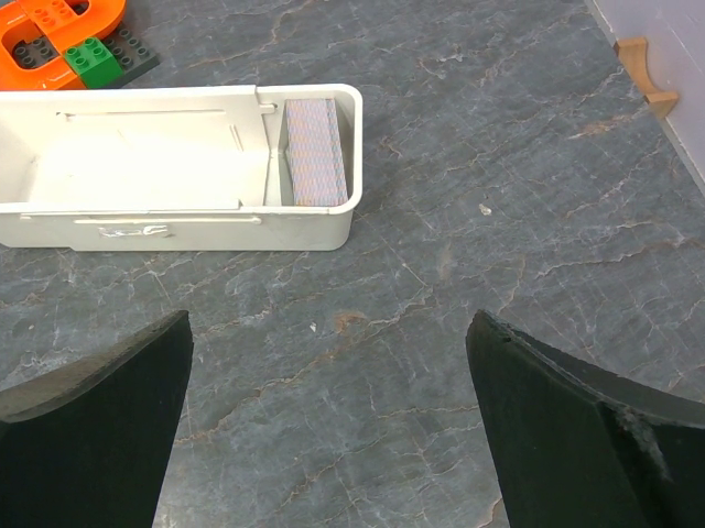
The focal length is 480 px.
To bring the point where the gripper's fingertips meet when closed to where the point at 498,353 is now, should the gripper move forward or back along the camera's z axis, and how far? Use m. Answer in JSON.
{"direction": "back", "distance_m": 0.026}

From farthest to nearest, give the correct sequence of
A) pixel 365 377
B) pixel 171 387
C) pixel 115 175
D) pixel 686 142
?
1. pixel 686 142
2. pixel 115 175
3. pixel 365 377
4. pixel 171 387

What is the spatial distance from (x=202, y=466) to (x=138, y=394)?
0.188 m

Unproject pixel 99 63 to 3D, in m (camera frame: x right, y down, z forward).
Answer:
(-0.203, -0.161, 0.372)

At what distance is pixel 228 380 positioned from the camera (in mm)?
288

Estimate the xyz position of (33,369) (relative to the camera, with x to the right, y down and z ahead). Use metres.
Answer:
(-0.205, 0.068, 0.295)

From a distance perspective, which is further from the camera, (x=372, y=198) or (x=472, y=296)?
(x=372, y=198)

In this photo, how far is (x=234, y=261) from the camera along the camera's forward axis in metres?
0.323

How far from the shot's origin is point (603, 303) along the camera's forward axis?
0.995 feet

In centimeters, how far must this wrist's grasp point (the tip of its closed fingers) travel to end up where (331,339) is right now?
15.2

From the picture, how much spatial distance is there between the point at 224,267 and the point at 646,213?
0.950 ft

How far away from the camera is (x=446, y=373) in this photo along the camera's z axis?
0.287 m

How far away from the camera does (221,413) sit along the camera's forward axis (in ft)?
0.919

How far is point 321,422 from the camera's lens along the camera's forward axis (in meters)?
0.276

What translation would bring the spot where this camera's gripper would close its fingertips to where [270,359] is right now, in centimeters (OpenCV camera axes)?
(-4.3, 4.2, 14.4)

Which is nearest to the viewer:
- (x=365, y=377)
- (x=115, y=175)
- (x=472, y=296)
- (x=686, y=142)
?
(x=365, y=377)

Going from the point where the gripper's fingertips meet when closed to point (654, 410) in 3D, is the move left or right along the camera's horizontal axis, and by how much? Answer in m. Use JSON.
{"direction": "right", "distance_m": 0.054}

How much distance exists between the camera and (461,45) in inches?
15.98

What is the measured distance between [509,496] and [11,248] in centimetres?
36.5

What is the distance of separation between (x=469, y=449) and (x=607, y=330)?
0.372 feet

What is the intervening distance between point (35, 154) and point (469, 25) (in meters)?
0.372

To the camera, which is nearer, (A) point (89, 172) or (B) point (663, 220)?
(B) point (663, 220)

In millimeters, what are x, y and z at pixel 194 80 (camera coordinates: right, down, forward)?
(-135, -156, 399)

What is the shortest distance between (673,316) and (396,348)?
172 mm

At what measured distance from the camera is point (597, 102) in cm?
37.4

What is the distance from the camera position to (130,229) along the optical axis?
0.294m

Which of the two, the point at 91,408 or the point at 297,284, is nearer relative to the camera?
the point at 91,408
